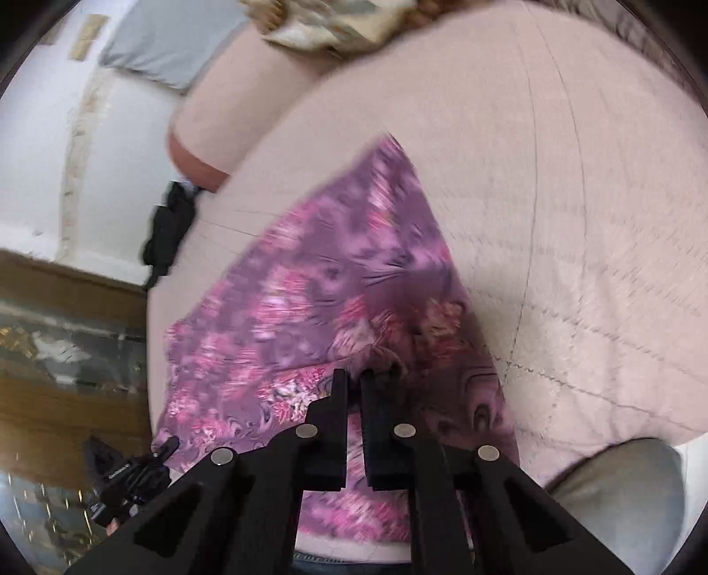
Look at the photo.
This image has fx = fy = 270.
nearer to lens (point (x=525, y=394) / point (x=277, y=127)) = Point (x=525, y=394).
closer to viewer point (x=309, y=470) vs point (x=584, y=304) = Point (x=309, y=470).
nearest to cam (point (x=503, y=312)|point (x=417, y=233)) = Point (x=503, y=312).
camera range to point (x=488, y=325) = 13.6 cm.
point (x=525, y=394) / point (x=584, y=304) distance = 5.6 cm.
